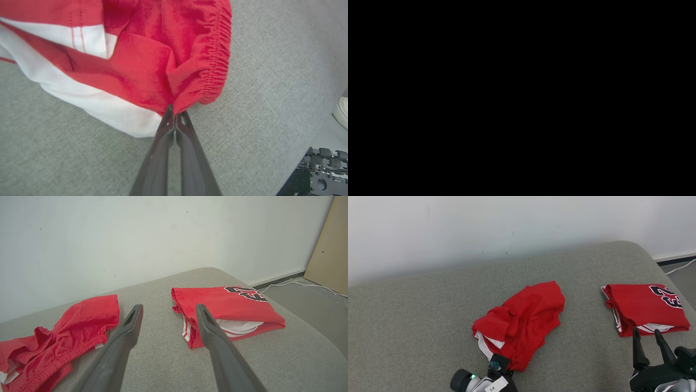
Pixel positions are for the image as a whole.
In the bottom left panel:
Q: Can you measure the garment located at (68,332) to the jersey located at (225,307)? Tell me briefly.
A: ~0.29 m
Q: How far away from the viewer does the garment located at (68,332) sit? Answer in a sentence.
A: I'd say 0.24 m.
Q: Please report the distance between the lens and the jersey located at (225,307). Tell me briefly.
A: Approximately 0.24 m.
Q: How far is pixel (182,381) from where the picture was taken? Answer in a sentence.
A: That's 0.21 m.
